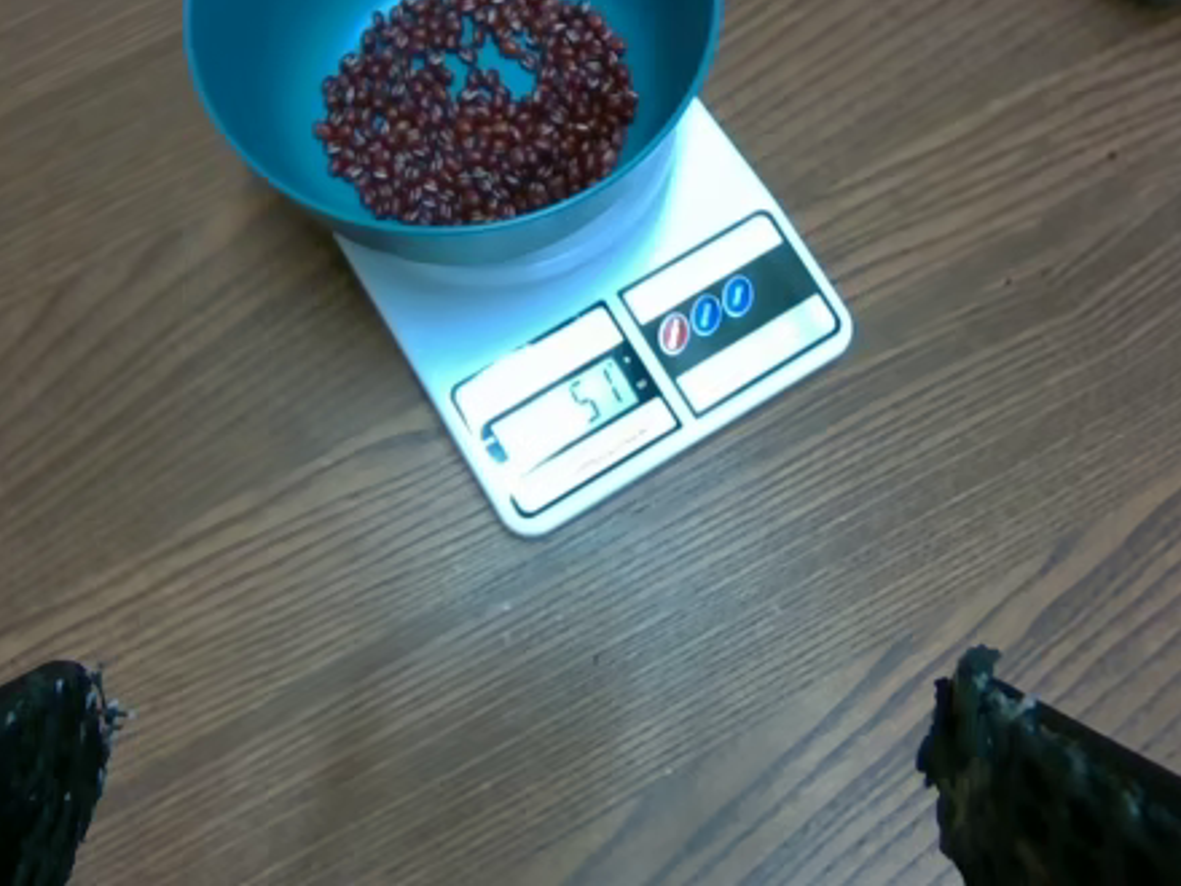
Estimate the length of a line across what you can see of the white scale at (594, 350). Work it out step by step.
Physical size ≈ 15.0 cm
Opposite edges: (430, 394), (768, 196)
Size in the image = √((768 - 430)² + (394 - 196)²) = 392 px
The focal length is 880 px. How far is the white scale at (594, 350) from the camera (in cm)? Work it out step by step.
Depth = focal length · physical size / size in the image = 880 · 15.0 / 392 = 33.7 cm
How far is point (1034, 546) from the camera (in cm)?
32.1
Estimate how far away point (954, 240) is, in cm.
35.3
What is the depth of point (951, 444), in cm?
33.2
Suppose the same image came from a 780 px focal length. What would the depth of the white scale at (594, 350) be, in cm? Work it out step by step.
Depth = focal length · physical size / size in the image = 780 · 15.0 / 392 = 29.8 cm
